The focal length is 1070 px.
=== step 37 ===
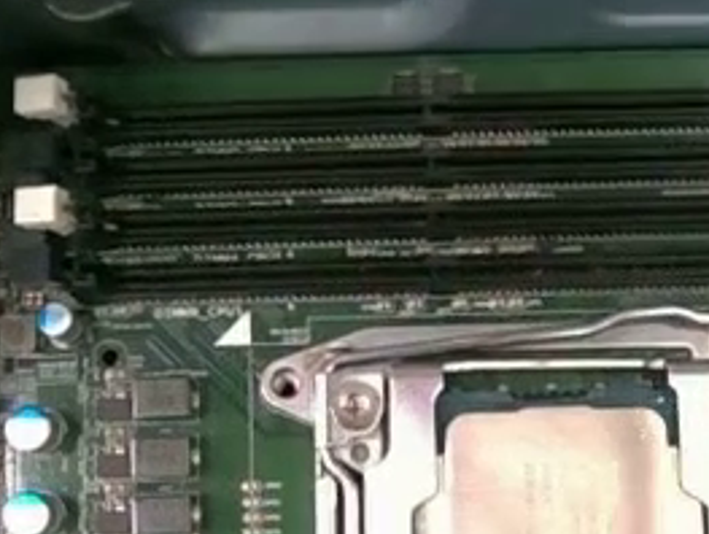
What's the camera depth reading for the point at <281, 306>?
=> The camera is 19.6 centimetres from the point at <281, 306>.
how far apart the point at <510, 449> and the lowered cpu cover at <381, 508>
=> approx 2.4 centimetres
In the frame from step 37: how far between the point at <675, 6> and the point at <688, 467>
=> roughly 8.2 centimetres
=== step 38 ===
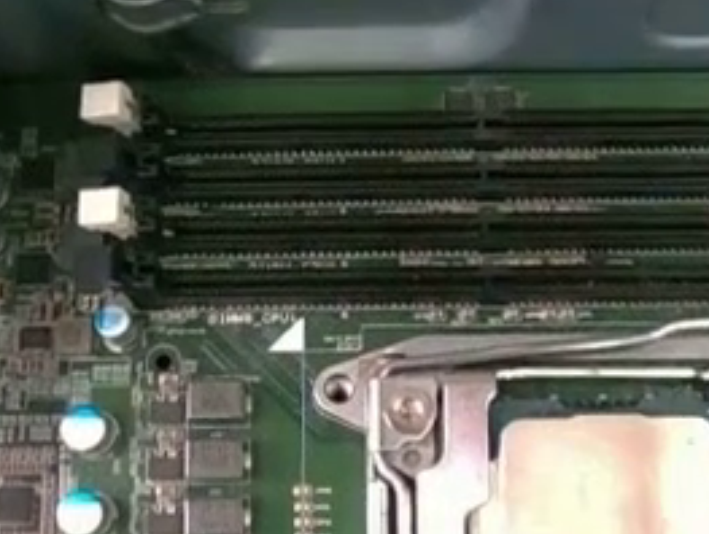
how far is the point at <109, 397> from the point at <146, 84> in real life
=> approx 6.2 centimetres
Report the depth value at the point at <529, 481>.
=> About 18.1 centimetres from the camera.
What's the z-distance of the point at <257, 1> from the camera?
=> Somewhere near 19.8 centimetres.
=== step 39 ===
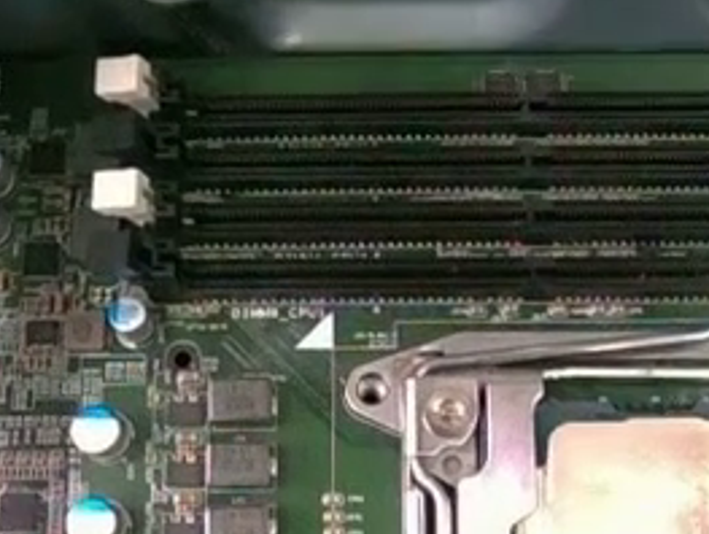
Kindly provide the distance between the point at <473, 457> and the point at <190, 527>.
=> 4.7 centimetres
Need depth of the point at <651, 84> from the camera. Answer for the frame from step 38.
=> The point at <651, 84> sits about 21.1 centimetres away.
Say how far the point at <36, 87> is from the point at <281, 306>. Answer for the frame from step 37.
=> It's about 5.7 centimetres.
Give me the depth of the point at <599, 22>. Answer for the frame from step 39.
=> It's 19.3 centimetres away.
